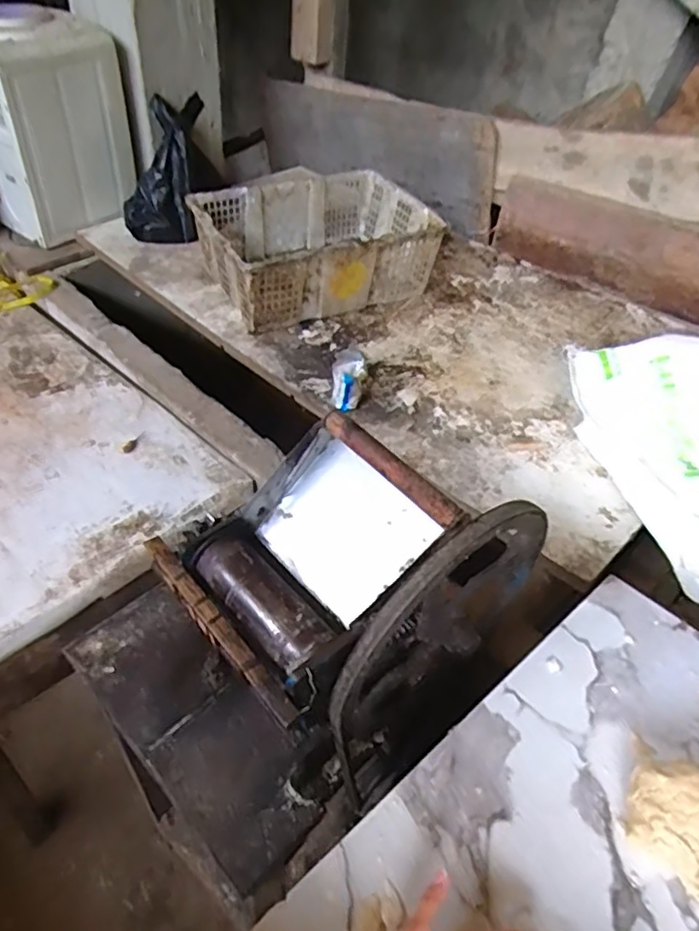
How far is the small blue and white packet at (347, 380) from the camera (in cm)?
112.5
